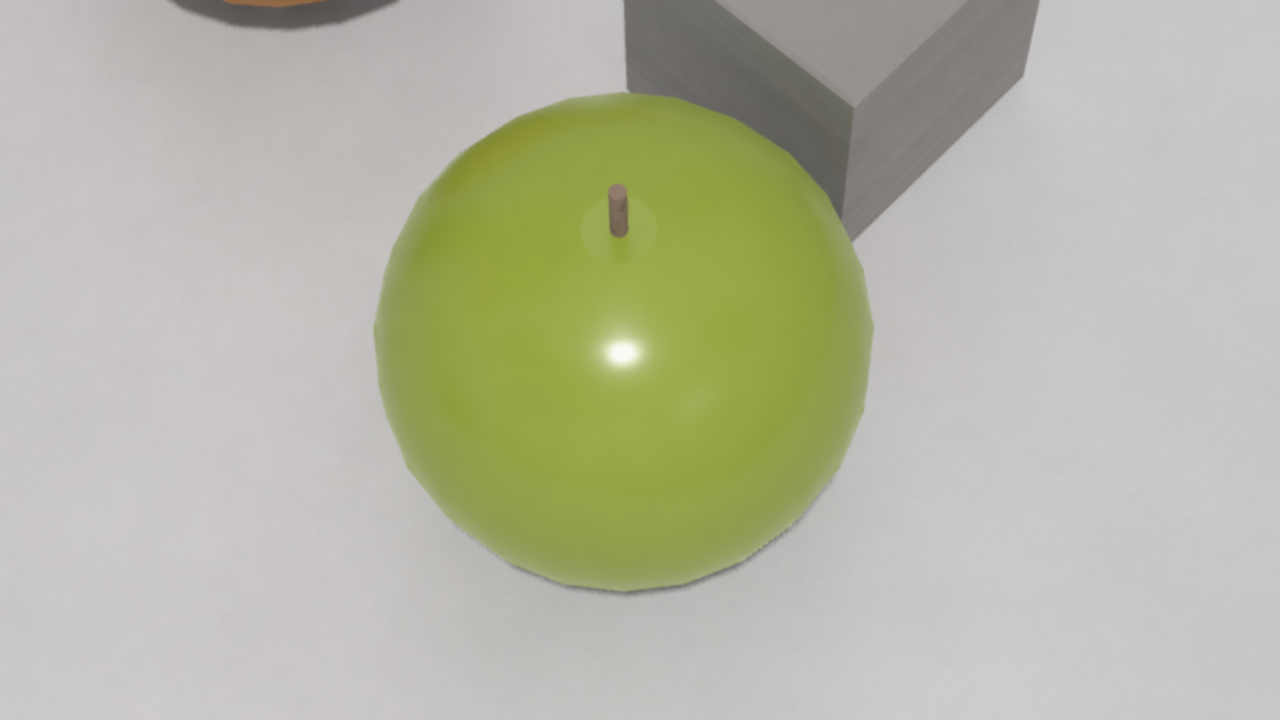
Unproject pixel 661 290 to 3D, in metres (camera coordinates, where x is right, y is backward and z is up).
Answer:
(0.003, -0.352, 0.009)

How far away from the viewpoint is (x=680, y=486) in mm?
356

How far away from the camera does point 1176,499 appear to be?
40.9 cm

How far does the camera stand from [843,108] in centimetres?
38.9

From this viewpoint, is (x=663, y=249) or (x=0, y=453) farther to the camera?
(x=0, y=453)

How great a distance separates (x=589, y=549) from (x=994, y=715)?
0.236 feet

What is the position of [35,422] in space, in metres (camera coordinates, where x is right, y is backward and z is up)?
(-0.096, -0.417, -0.010)

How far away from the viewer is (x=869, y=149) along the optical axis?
1.328ft

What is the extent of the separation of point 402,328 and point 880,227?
9.8 cm

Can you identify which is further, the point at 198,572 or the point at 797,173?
the point at 198,572

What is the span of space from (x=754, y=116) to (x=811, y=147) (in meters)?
0.012

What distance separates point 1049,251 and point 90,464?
0.157 metres

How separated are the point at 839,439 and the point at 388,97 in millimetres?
115

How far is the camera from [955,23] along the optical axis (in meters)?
0.397

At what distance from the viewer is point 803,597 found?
0.402 m

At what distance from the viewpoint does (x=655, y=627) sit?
40.1cm

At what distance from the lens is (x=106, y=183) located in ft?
1.432

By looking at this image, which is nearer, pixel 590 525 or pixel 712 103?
pixel 590 525

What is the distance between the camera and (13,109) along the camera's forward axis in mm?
443

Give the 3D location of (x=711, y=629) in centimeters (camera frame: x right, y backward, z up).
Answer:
(1.1, -40.0, -4.1)

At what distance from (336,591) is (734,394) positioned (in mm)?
83
